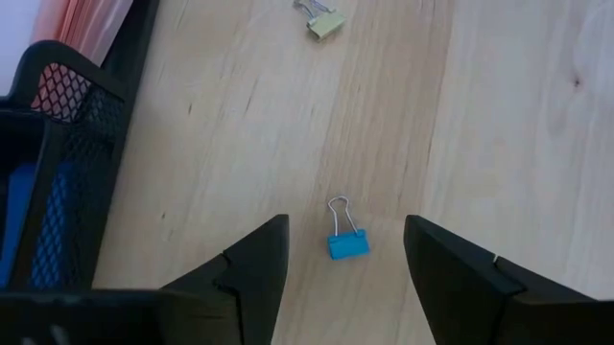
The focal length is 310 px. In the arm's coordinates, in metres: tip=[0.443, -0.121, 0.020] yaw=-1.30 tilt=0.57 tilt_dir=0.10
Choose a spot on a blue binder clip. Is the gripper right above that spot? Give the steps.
Blue binder clip: pixel (347, 242)
Where the gripper would land: (327, 232)
Error right in the picture ≈ 0.007 m
Error up in the picture ≈ -0.004 m
Picture right, in the arm's axes = (cos(yaw), sin(yaw)) = (cos(-1.30), sin(-1.30)) = (0.267, -0.964)
Picture up, in the arm's axes = (-sin(yaw), cos(yaw)) = (0.964, 0.267)
Move = error right · picture right + error up · picture up = 0.007 · (0.267, -0.964) + (-0.004) · (0.964, 0.267) = (-0.002, -0.008) m
Target = tip + move = (0.443, -0.121) + (-0.002, -0.008) = (0.441, -0.129) m
Length of the move = √((-0.002)² + (-0.008)²) = 0.008 m
Lined up (within 0.02 m)? 0.008 < 0.02, so yes
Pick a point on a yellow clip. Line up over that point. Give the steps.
Yellow clip: pixel (325, 22)
Where the gripper would land: (327, 232)
Error right in the picture ≈ -0.001 m
Error up in the picture ≈ 0.098 m
Picture right, in the arm's axes = (cos(yaw), sin(yaw)) = (cos(-1.30), sin(-1.30)) = (0.267, -0.964)
Picture up, in the arm's axes = (-sin(yaw), cos(yaw)) = (0.964, 0.267)
Move = error right · picture right + error up · picture up = -0.001 · (0.267, -0.964) + 0.098 · (0.964, 0.267) = (0.094, 0.027) m
Target = tip + move = (0.443, -0.121) + (0.094, 0.027) = (0.537, -0.094) m
Length of the move = √(0.094² + 0.027²) = 0.098 m
Lined up already (within 0.02 m)? 0.098 ≥ 0.02, so no
